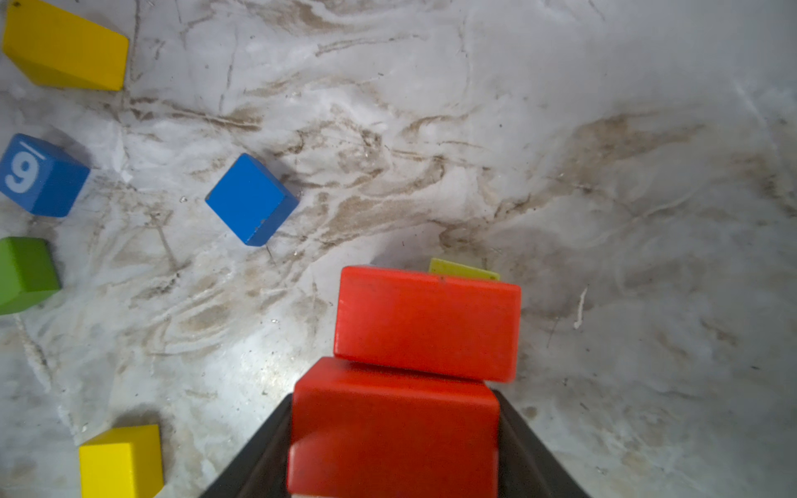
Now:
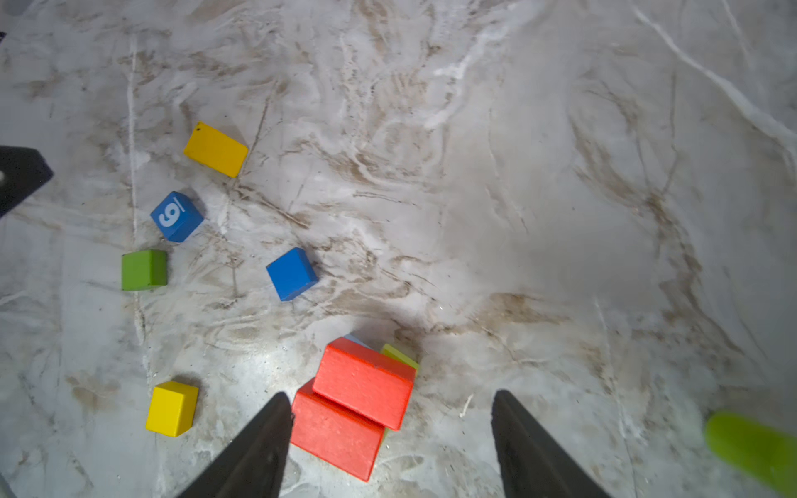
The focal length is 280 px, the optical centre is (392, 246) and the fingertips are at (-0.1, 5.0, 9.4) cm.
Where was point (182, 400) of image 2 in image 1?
[130, 452]
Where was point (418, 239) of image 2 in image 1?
[437, 86]
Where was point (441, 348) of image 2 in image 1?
[519, 237]
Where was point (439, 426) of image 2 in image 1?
[548, 353]
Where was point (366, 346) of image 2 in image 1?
[404, 269]
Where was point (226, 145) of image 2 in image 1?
[84, 35]
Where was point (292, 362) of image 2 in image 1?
[292, 336]
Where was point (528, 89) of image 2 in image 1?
out of view
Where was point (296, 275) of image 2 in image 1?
[258, 195]
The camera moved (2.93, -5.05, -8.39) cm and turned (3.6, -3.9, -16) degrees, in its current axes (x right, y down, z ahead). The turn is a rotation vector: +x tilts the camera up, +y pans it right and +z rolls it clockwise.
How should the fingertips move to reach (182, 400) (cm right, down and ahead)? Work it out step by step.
In image 1: (130, 452)
Lens distortion: small
Corrected for the turn = (130, 452) rotated by (-3.6, 3.9, 16) degrees = (108, 388)
Parallax in x = 108 - 182 = -74 px
Pixels from centre = 108 - 392 = -284 px
Depth = (focal length * move right - pixels from centre * move ahead) / parallax = (280 * 2.93 - (-284) * (-8.39)) / (-74) = (820.4 - 2382.76) / (-74) = -1562.36 / (-74) = 21.1 cm
Right of the camera: about -15.9 cm
Down from the camera: about 10.9 cm
From the fingertips = (right, down, depth) - fingertips = (-15.9, 10.9, 21.1) - (-0.1, 5.0, 9.4) = (-15.8, 5.9, 11.7) cm
Would closing now pinch that exact spot? no
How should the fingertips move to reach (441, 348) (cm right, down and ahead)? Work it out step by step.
In image 1: (519, 237)
Lens distortion: small
Corrected for the turn = (519, 237) rotated by (-3.6, 3.9, 16) degrees = (538, 294)
Parallax in x = 538 - 441 = 97 px
Pixels from centre = 538 - 392 = 146 px
Depth = (focal length * move right - pixels from centre * move ahead) / parallax = (280 * 2.93 - 146 * (-8.39)) / 97 = (820.4 - (-1224.94)) / 97 = 2045.34 / 97 = 21.1 cm
Right of the camera: about 3.7 cm
Down from the camera: about 7.2 cm
From the fingertips = (right, down, depth) - fingertips = (3.7, 7.2, 21.1) - (-0.1, 5.0, 9.4) = (3.8, 2.2, 11.7) cm
Would closing now pinch that exact spot? no
